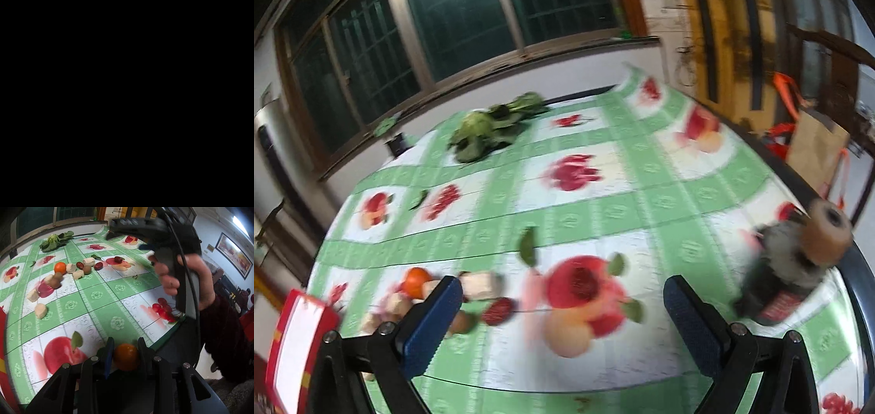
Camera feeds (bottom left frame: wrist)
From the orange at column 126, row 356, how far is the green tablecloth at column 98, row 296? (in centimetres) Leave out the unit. 11.8
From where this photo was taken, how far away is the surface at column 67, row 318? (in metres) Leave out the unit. 0.134
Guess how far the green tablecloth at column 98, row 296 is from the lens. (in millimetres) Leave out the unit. 172
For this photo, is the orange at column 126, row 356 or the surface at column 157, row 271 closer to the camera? orange at column 126, row 356
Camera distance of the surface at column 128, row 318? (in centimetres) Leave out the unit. 15.8
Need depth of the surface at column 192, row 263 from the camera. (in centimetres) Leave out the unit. 9.7
